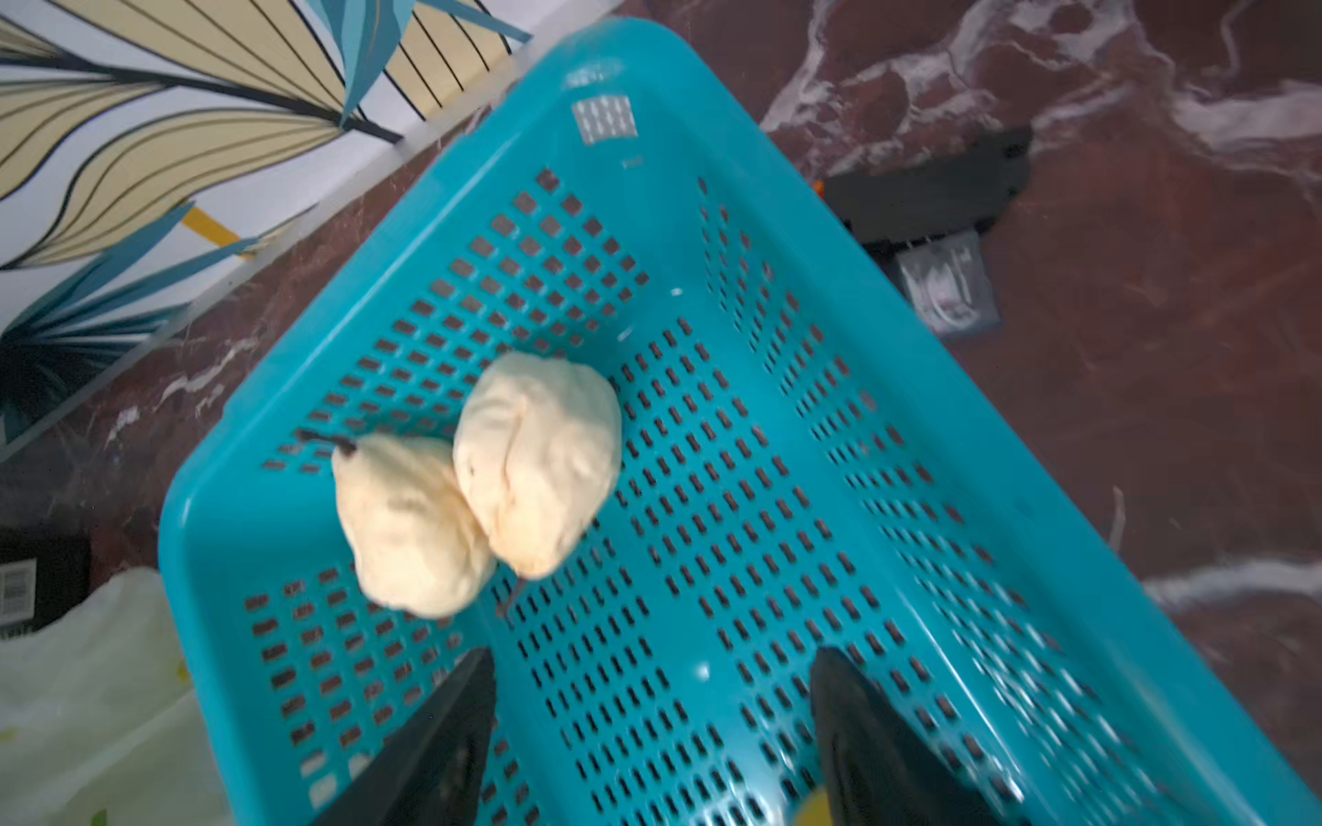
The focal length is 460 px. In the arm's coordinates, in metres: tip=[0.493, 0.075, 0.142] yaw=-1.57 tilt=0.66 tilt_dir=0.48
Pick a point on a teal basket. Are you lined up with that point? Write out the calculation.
Teal basket: pixel (833, 503)
Going straight down, the gripper lands at: (744, 558)
Gap right in the image ≈ 0.038 m
Gap up in the image ≈ 0.025 m
Image right, in the arm's axes = (cos(yaw), sin(yaw)) = (cos(-1.57), sin(-1.57)) = (0.001, -1.000)
Image up, in the arm's axes = (-sin(yaw), cos(yaw)) = (1.000, 0.001)
Move = gap right × image right + gap up × image up = 0.038 × (0.001, -1.000) + 0.025 × (1.000, 0.001) = (0.025, -0.038) m
New position = tip + move = (0.493, 0.075) + (0.025, -0.038) = (0.518, 0.037) m
Length of the move = √(0.025² + (-0.038)²) = 0.045 m
Lined up (within 0.02 m)? 0.045 ≥ 0.02, so no
